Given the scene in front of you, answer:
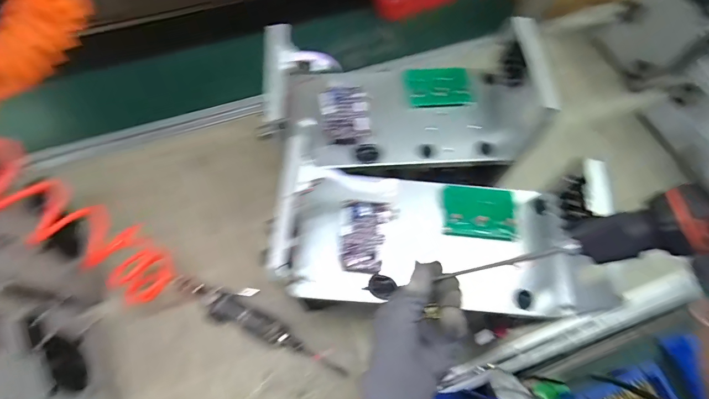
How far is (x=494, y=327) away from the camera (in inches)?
22.00

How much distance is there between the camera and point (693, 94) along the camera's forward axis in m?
0.68

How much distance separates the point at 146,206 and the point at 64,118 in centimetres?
45.8

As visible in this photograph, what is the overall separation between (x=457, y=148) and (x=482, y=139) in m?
0.04

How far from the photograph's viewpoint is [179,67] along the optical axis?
105.0cm

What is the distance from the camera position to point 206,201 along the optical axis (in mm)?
746

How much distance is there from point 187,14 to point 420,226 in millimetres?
879

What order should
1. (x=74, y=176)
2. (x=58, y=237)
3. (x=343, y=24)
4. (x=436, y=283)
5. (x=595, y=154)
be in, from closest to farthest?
(x=436, y=283)
(x=58, y=237)
(x=74, y=176)
(x=595, y=154)
(x=343, y=24)

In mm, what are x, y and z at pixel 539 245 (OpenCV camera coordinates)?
(257, 64, 497)

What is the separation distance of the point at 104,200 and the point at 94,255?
246 mm

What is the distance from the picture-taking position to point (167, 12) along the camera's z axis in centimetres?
95.5

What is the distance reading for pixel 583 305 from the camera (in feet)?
1.46

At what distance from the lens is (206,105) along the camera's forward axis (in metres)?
1.12

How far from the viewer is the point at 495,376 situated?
22.11 inches

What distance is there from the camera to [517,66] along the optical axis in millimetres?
551

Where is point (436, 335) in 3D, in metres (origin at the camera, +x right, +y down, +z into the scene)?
(0.074, 0.122, 0.318)

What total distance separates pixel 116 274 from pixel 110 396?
18.9 cm

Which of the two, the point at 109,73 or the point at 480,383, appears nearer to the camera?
the point at 480,383

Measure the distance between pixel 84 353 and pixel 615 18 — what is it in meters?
1.21

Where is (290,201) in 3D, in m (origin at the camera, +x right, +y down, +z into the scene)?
(-0.072, 0.003, 0.407)

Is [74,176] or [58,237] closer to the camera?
[58,237]

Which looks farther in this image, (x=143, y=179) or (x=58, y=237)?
(x=143, y=179)

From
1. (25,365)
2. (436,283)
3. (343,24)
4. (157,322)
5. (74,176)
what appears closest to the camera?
(436,283)
